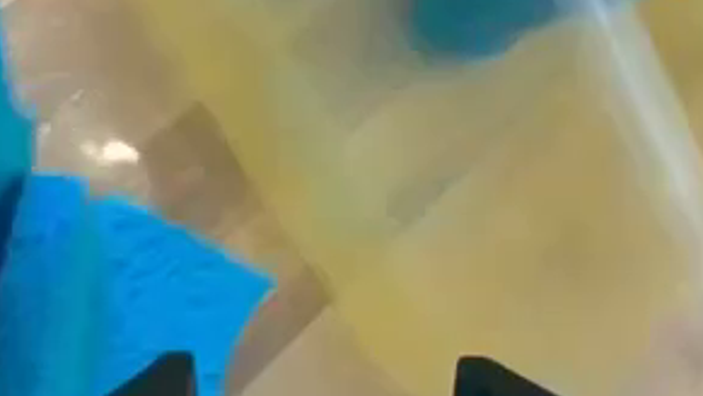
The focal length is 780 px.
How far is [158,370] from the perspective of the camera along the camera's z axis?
94 mm

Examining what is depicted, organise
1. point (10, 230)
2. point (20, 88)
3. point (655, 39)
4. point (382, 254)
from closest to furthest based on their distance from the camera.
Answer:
point (10, 230)
point (20, 88)
point (382, 254)
point (655, 39)

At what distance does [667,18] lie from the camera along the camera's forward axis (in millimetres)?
416

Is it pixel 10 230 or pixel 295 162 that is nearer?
pixel 10 230

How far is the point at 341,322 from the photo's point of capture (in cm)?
29.1

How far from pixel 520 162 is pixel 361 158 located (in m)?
0.084

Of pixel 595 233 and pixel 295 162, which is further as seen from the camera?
pixel 595 233

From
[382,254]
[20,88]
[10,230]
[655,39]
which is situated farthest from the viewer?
[655,39]

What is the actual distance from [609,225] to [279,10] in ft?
0.632

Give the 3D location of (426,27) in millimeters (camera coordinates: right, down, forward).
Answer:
(28, -67, 323)

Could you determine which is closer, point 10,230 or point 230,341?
point 10,230

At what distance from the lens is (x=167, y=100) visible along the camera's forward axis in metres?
0.259

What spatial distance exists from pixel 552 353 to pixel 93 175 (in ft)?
0.712

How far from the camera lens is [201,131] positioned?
265 millimetres

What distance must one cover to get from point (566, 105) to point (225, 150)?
0.174 m

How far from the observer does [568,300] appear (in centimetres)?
36.3

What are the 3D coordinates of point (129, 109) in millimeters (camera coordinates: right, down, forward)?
(-73, -28, 251)

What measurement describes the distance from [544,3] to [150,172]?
15.1 cm

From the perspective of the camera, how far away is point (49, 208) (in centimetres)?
15.6

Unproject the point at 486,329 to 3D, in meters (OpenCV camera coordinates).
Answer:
(0.056, 0.056, 0.332)

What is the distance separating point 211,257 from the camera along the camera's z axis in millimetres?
240

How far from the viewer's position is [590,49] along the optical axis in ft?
1.256

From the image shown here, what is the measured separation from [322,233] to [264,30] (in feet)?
0.248
